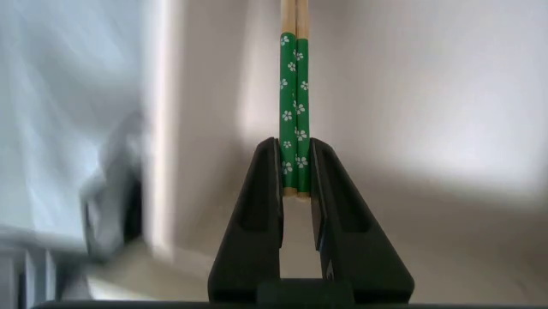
Question: Which is farther out, point (361, 174) or point (159, 281)?
Answer: Point (361, 174).

Question: Which is farther out, point (199, 33) or point (223, 207)?
Answer: Point (223, 207).

Question: How far off is point (201, 135) from whoever took this picture, in m?
Answer: 0.24 meters.

Question: Between point (223, 207) and point (201, 135), how far is it, in m?
Answer: 0.10 meters.

Question: How far do you reckon point (461, 29) is from point (199, 33), in m?
Answer: 0.24 meters.

Question: Measure how far point (425, 288) and point (361, 174) are from each other. I need it in m.
Answer: 0.12 meters.

Question: From this vantage point, how far off is point (425, 288), in m?
Answer: 0.23 meters.

